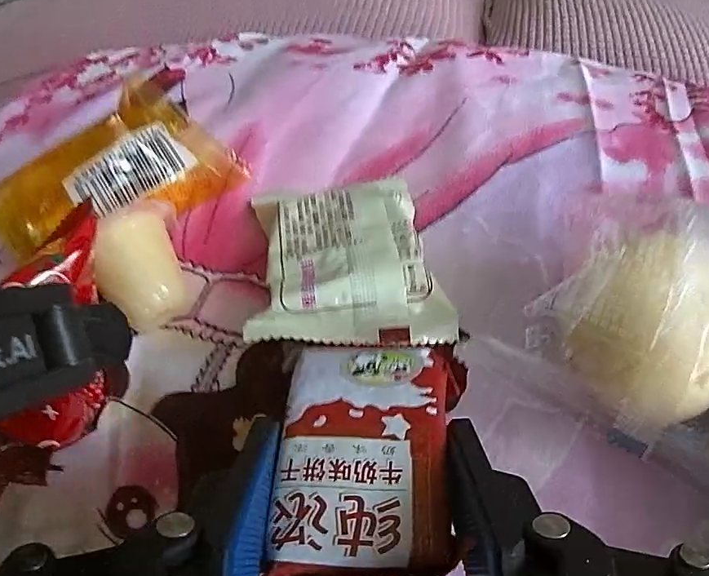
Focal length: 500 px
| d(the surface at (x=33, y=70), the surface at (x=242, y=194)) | 45.8 centimeters |
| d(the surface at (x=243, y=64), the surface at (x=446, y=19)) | 19.5 centimeters |
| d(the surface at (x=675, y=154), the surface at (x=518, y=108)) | 8.3 centimeters |
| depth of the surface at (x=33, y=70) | 45.7 centimeters |
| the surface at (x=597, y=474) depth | 12.7 centimeters |
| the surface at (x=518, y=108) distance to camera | 23.3 centimeters |
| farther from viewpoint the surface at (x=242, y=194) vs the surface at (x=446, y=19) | The surface at (x=446, y=19) |
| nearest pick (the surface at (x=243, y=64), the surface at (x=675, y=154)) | The surface at (x=675, y=154) |
